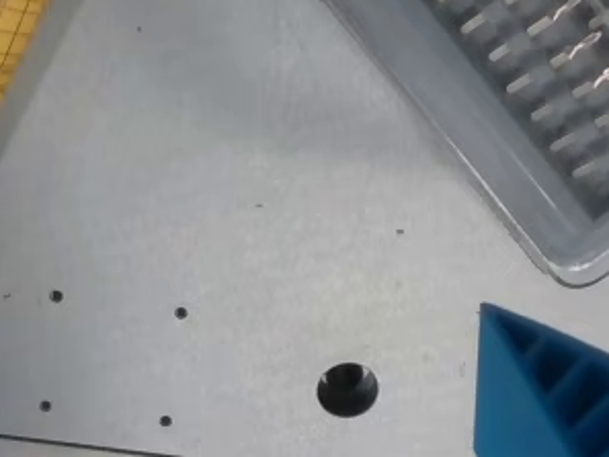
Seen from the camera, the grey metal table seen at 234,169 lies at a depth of 0.344 meters.
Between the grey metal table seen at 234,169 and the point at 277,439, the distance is 0.089 meters.
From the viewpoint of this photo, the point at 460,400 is 0.375 meters away.
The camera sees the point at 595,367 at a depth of 0.129 meters.
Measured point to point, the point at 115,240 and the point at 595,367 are 0.237 meters apart.
